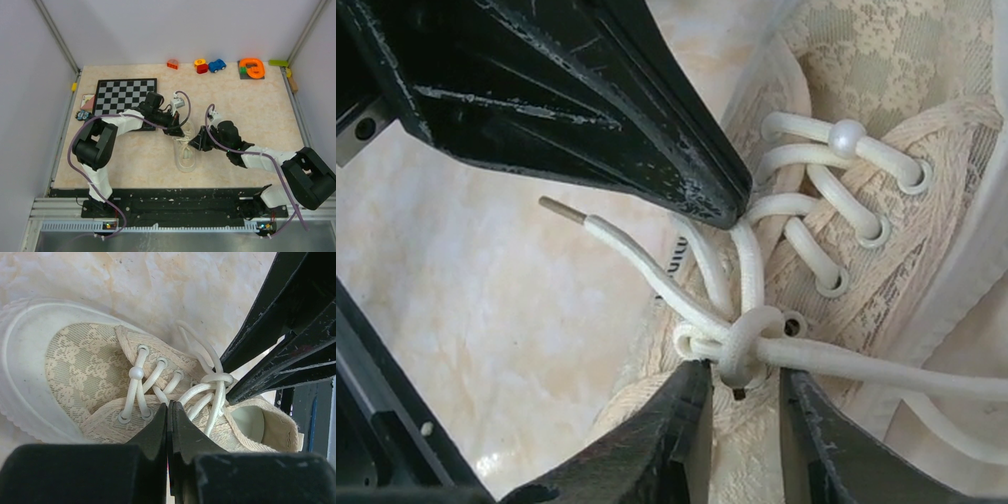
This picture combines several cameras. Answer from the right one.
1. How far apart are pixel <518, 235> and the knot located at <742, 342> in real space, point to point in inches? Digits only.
9.1
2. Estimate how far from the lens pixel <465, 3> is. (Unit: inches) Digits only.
5.7
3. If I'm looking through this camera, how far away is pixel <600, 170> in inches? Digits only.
6.5
